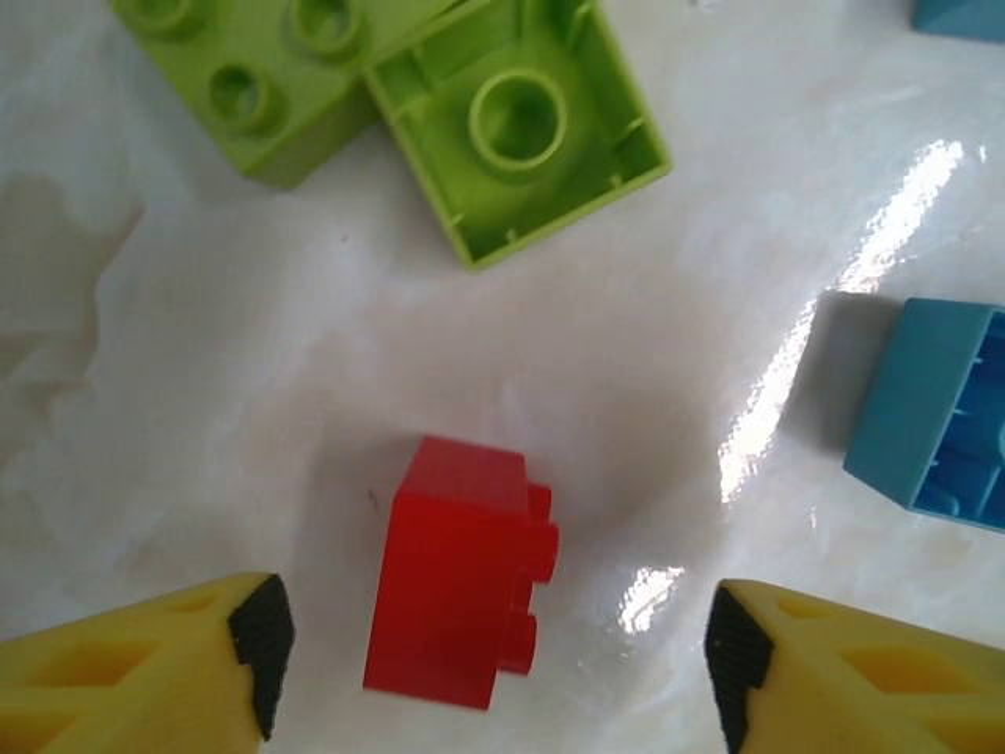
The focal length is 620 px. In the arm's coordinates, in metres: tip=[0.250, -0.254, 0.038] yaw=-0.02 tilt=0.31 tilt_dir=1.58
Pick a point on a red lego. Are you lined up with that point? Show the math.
Red lego: at (473, 538)
Going straight down, the gripper lands at: (497, 607)
Error right in the image ≈ -0.003 m
Error up in the image ≈ 0.013 m
Image right, in the arm's axes = (cos(yaw), sin(yaw)) = (cos(-0.02), sin(-0.02)) = (1.000, -0.020)
Image up, in the arm's axes = (-sin(yaw), cos(yaw)) = (0.020, 1.000)
Move = error right × image right + error up × image up = -0.003 × (1.000, -0.020) + 0.013 × (0.020, 1.000) = (-0.003, 0.013) m
New position = tip + move = (0.250, -0.254) + (-0.003, 0.013) = (0.247, -0.241) m
Distance to move = √((-0.003)² + 0.013²) = 0.013 m
Lined up (within 0.02 m)? 0.013 < 0.02, so yes
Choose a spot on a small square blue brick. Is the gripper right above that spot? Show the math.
Small square blue brick: at (927, 448)
Going straight down, the gripper lands at: (497, 607)
Error right in the image ≈ 0.064 m
Error up in the image ≈ 0.024 m
Image right, in the arm's axes = (cos(yaw), sin(yaw)) = (cos(-0.02), sin(-0.02)) = (1.000, -0.020)
Image up, in the arm's axes = (-sin(yaw), cos(yaw)) = (0.020, 1.000)
Move = error right × image right + error up × image up = 0.064 × (1.000, -0.020) + 0.024 × (0.020, 1.000) = (0.064, 0.023) m
New position = tip + move = (0.250, -0.254) + (0.064, 0.023) = (0.314, -0.231) m
Distance to move = √(0.064² + 0.023²) = 0.068 m
Lined up (within 0.02 m)? 0.068 ≥ 0.02, so no
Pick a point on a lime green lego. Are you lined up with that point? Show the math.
Lime green lego: at (511, 102)
Going straight down, the gripper lands at: (497, 607)
Error right in the image ≈ 0.002 m
Error up in the image ≈ 0.074 m
Image right, in the arm's axes = (cos(yaw), sin(yaw)) = (cos(-0.02), sin(-0.02)) = (1.000, -0.020)
Image up, in the arm's axes = (-sin(yaw), cos(yaw)) = (0.020, 1.000)
Move = error right × image right + error up × image up = 0.002 × (1.000, -0.020) + 0.074 × (0.020, 1.000) = (0.003, 0.074) m
New position = tip + move = (0.250, -0.254) + (0.003, 0.074) = (0.253, -0.180) m
Distance to move = √(0.003² + 0.074²) = 0.074 m
Lined up (within 0.02 m)? 0.074 ≥ 0.02, so no
